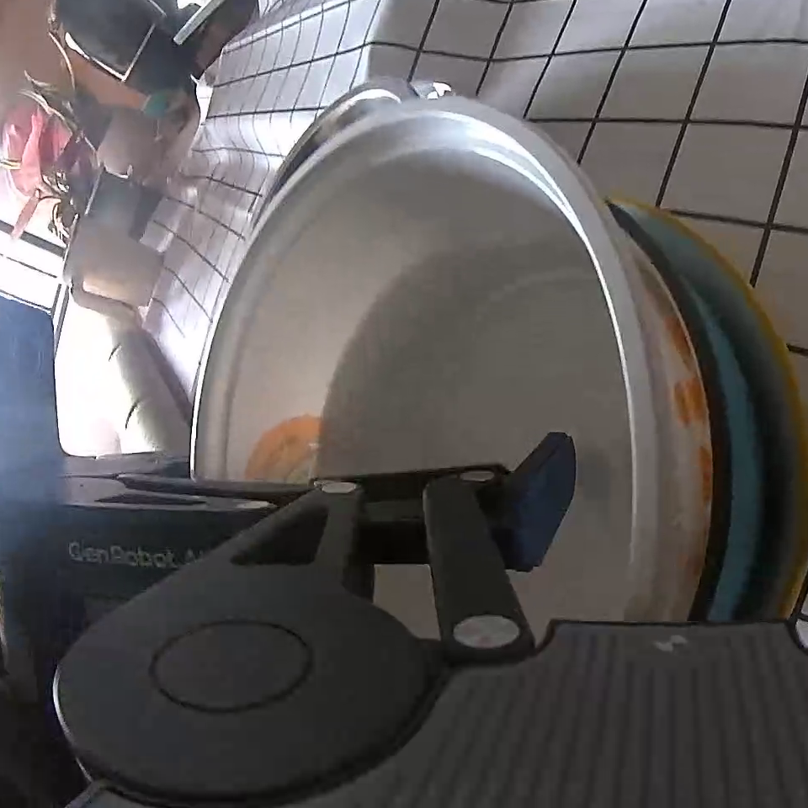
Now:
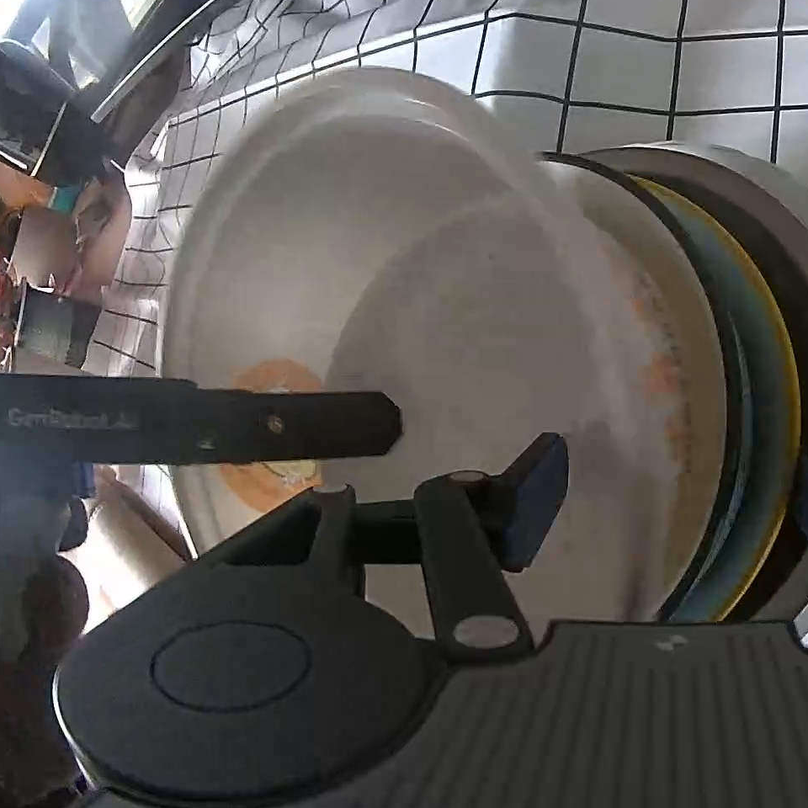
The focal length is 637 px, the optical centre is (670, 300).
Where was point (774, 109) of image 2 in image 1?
[549, 56]
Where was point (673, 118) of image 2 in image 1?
[489, 64]
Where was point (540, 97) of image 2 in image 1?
[401, 46]
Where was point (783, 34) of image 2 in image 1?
out of view
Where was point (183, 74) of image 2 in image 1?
[254, 8]
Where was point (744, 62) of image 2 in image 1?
[546, 18]
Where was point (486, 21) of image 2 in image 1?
out of view
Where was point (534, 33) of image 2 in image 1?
out of view
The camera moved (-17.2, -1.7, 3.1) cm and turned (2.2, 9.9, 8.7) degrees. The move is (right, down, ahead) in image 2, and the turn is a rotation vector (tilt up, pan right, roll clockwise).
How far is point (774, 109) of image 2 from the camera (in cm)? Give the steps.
Match in image 1: (549, 56)
Lens distortion: too large to triangulate
Estimated depth ≈ 25.6 cm
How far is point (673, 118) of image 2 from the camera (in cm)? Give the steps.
Match in image 1: (489, 64)
Lens distortion: too large to triangulate
Estimated depth ≈ 27.2 cm
